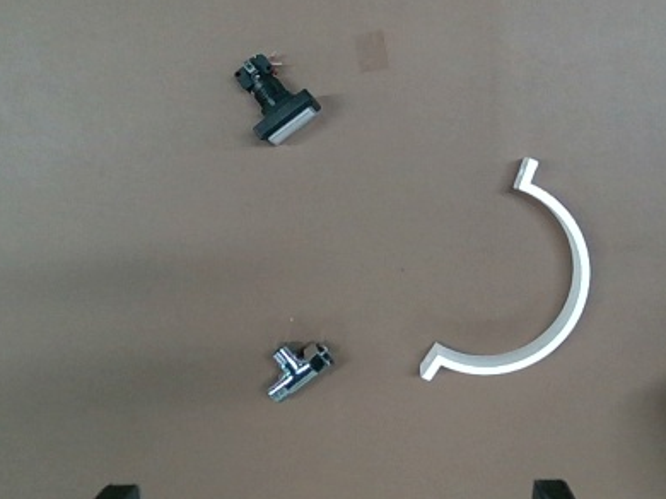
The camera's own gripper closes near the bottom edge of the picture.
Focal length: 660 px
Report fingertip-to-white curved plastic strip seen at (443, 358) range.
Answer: about 37.2 cm
